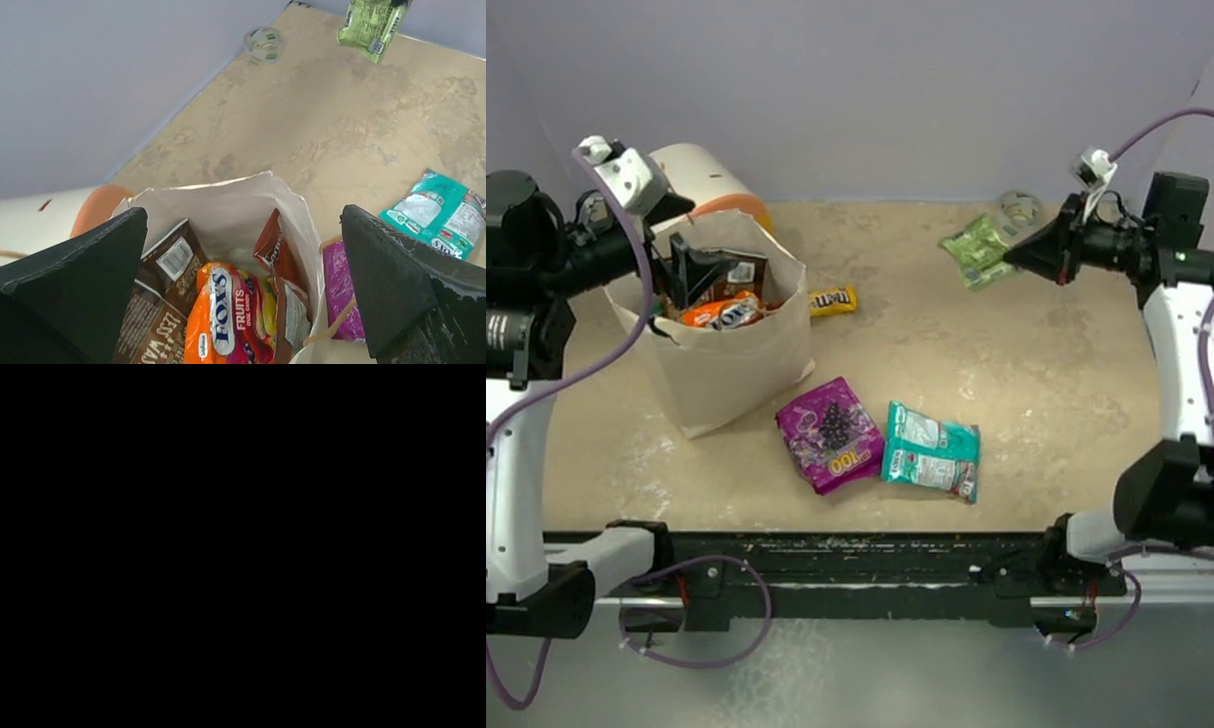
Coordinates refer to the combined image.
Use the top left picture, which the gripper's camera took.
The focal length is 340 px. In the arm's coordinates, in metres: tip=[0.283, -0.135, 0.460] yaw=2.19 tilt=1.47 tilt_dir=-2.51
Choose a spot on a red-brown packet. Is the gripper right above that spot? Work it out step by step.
Red-brown packet: pixel (275, 250)
Going straight down, the gripper lands at: (289, 323)
Gap right in the picture ≈ -0.013 m
Gap up in the picture ≈ 0.077 m
Picture right, in the arm's axes = (cos(yaw), sin(yaw)) = (cos(2.19), sin(2.19)) = (-0.580, 0.814)
Picture up, in the arm's axes = (-sin(yaw), cos(yaw)) = (-0.814, -0.580)
Move = gap right × picture right + gap up × picture up = -0.013 × (-0.580, 0.814) + 0.077 × (-0.814, -0.580) = (-0.055, -0.055) m
Goal = tip + move = (0.283, -0.135) + (-0.055, -0.055) = (0.228, -0.190) m
Distance to move = √((-0.055)² + (-0.055)²) = 0.078 m
Lined up (within 0.02 m)? 0.078 ≥ 0.02, so no
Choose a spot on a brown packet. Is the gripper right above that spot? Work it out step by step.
Brown packet: pixel (165, 280)
Going straight down, the gripper lands at: (289, 323)
Gap right in the picture ≈ -0.141 m
Gap up in the picture ≈ 0.052 m
Picture right, in the arm's axes = (cos(yaw), sin(yaw)) = (cos(2.19), sin(2.19)) = (-0.580, 0.814)
Picture up, in the arm's axes = (-sin(yaw), cos(yaw)) = (-0.814, -0.580)
Move = gap right × picture right + gap up × picture up = -0.141 × (-0.580, 0.814) + 0.052 × (-0.814, -0.580) = (0.039, -0.145) m
Goal = tip + move = (0.283, -0.135) + (0.039, -0.145) = (0.322, -0.280) m
Distance to move = √(0.039² + (-0.145)²) = 0.150 m
Lined up (within 0.02 m)? 0.150 ≥ 0.02, so no
